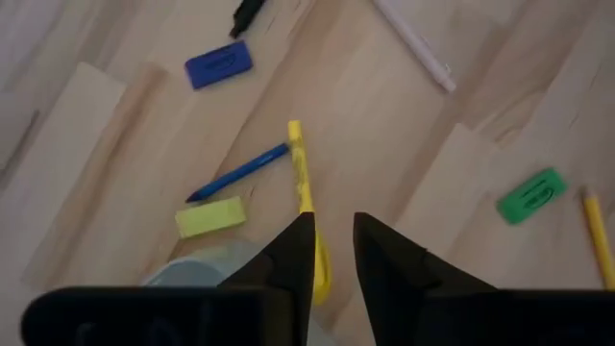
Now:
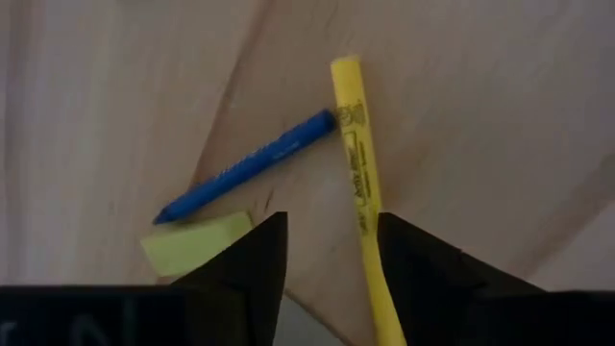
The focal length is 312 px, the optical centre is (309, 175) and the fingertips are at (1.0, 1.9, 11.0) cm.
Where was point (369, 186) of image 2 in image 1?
[303, 179]
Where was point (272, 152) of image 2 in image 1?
[258, 160]
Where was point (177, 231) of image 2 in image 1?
[199, 207]
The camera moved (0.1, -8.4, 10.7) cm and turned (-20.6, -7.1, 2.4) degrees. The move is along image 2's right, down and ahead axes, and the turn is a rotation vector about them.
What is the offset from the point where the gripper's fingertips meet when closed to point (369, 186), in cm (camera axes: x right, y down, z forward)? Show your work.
Same point in image 1: (303, 179)
Lens distortion: small
With the camera's turn undone = (303, 179) rotated by (20.6, 7.1, -2.4) degrees = (341, 61)
Parallax in y = 61 − 186 = -125 px
Pixels from centre = 61 − 175 = -114 px
Depth = (focal length × move down − pixels from centre × move ahead) / parallax = (312 × (-8.4) − (-114) × 10.7) / (-125) = (-2620.8 − (-1219.8)) / (-125) = -1401 / (-125) = 11.2 cm
Right of the camera = (x − centre x) × depth / focal length = (369 − 309) × 11.2 / 312 = 2.2 cm
Down from the camera = (y − centre y) × depth / focal length = (186 − 175) × 11.2 / 312 = 0.4 cm
From the fingertips = (right, down, depth) − fingertips = (2.2, 0.4, 11.2) − (1.0, 1.9, 11.0) = (1.2, -1.5, 0.2) cm
Between the fingers? maybe
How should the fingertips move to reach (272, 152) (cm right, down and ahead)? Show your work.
Same point in image 1: (258, 160)
Lens distortion: small
With the camera's turn undone = (258, 160) rotated by (20.6, 7.1, -2.4) degrees = (292, 43)
Parallax in y = 43 − 152 = -109 px
Pixels from centre = 43 − 175 = -132 px
Depth = (focal length × move down − pixels from centre × move ahead) / parallax = (312 × (-8.4) − (-132) × 10.7) / (-109) = (-2620.8 − (-1412.4)) / (-109) = -1208.4 / (-109) = 11.1 cm
Right of the camera = (x − centre x) × depth / focal length = (272 − 309) × 11.1 / 312 = -1.3 cm
Down from the camera = (y − centre y) × depth / focal length = (152 − 175) × 11.1 / 312 = -0.8 cm
From the fingertips = (right, down, depth) − fingertips = (-1.3, -0.8, 11.1) − (1.0, 1.9, 11.0) = (-2.3, -2.7, 0.1) cm
Between the fingers? no
